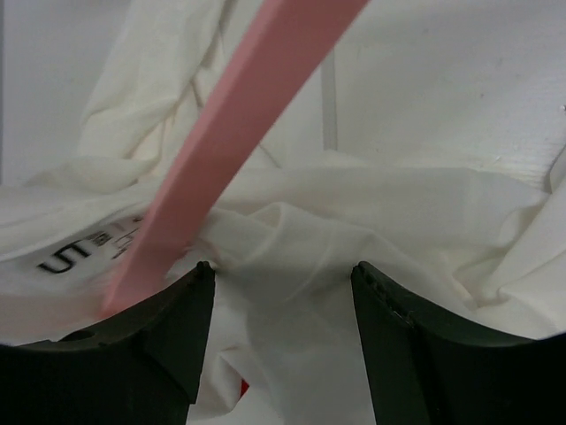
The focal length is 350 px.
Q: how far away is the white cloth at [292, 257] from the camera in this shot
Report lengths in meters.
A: ~0.146 meters
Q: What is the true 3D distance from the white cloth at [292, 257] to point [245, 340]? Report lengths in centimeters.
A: ~5.0 centimeters
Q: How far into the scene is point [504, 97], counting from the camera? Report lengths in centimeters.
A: ~18.0 centimeters
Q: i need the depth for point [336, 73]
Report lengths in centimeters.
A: ~22.7 centimeters
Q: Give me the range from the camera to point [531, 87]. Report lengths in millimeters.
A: ~175 millimeters
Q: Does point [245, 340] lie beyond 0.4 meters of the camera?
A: no
